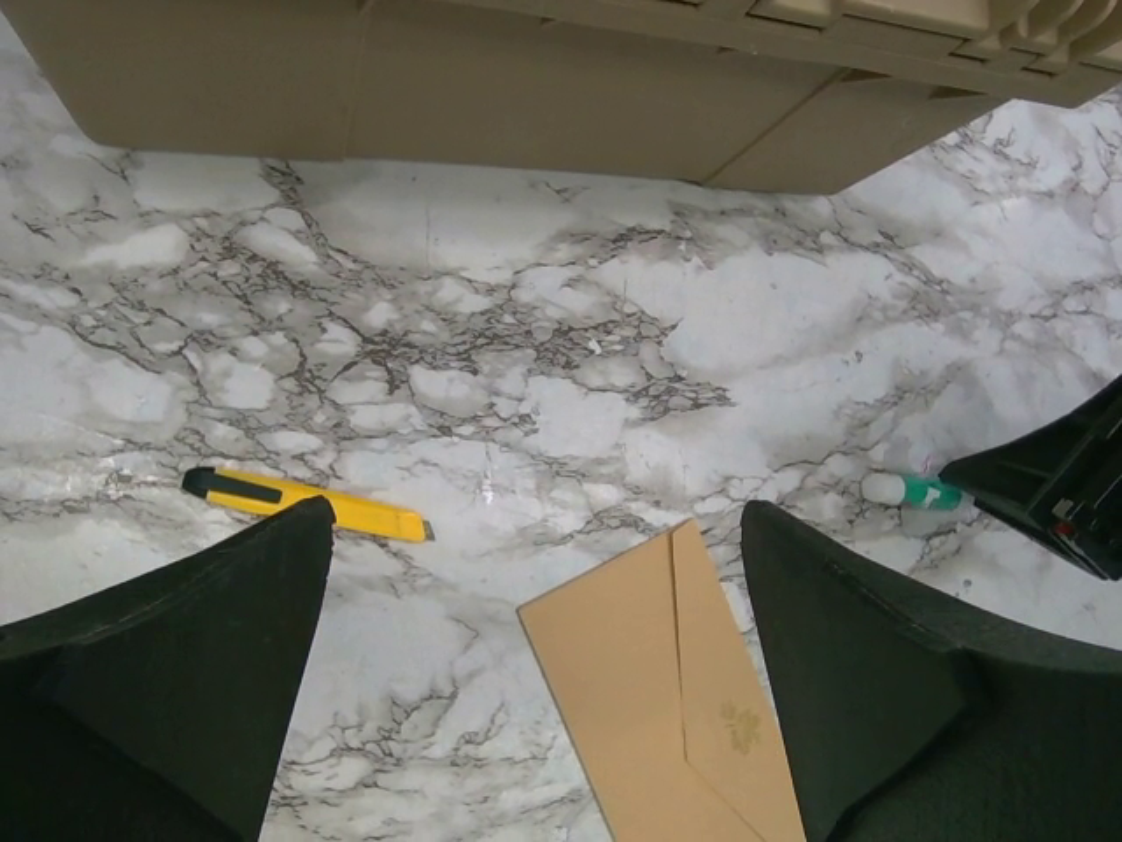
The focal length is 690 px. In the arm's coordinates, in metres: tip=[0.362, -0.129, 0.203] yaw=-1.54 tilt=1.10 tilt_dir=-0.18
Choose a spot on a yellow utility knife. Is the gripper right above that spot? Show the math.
Yellow utility knife: at (235, 490)
Going straight down, the gripper lands at: (404, 539)
Offset right in the image ≈ -0.071 m
Offset up in the image ≈ 0.020 m
Image right, in the arm's axes = (cos(yaw), sin(yaw)) = (cos(-1.54), sin(-1.54)) = (0.031, -1.000)
Image up, in the arm's axes = (-sin(yaw), cos(yaw)) = (1.000, 0.031)
Move = offset right * image right + offset up * image up = -0.071 * (0.031, -1.000) + 0.020 * (1.000, 0.031) = (0.018, 0.072) m
Target = tip + move = (0.362, -0.129) + (0.018, 0.072) = (0.380, -0.057) m
Length of the move = sqrt(0.018^2 + 0.072^2) = 0.074 m
Lined up (within 0.02 m)? 0.074 >= 0.02, so no
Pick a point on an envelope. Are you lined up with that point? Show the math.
Envelope: at (640, 649)
Going straight down, the gripper lands at: (404, 539)
Offset right in the image ≈ 0.124 m
Offset up in the image ≈ -0.056 m
Image right, in the arm's axes = (cos(yaw), sin(yaw)) = (cos(-1.54), sin(-1.54)) = (0.031, -1.000)
Image up, in the arm's axes = (-sin(yaw), cos(yaw)) = (1.000, 0.031)
Move = offset right * image right + offset up * image up = 0.124 * (0.031, -1.000) + (-0.056) * (1.000, 0.031) = (-0.052, -0.126) m
Target = tip + move = (0.362, -0.129) + (-0.052, -0.126) = (0.310, -0.255) m
Length of the move = sqrt((-0.052)^2 + (-0.126)^2) = 0.136 m
Lined up (within 0.02 m)? 0.136 >= 0.02, so no
